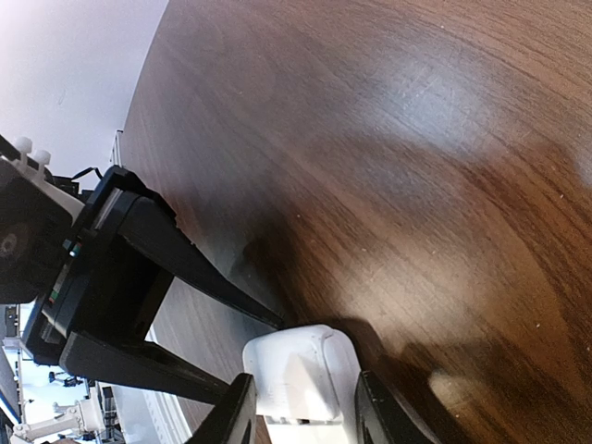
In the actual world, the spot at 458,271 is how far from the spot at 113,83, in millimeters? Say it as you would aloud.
six hundred thirty-two millimetres
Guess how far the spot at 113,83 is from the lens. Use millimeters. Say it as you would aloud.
four hundred eighty-seven millimetres
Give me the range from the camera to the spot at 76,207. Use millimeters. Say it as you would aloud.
one hundred twenty-nine millimetres
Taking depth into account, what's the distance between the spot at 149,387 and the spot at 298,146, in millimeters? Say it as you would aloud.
one hundred twenty-one millimetres
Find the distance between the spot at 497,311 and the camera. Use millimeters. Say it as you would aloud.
seventy-four millimetres
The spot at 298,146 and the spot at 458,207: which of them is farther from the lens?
the spot at 298,146
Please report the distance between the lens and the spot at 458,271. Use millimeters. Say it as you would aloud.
eighty-four millimetres
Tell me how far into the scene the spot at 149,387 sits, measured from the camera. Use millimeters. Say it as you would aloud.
one hundred one millimetres
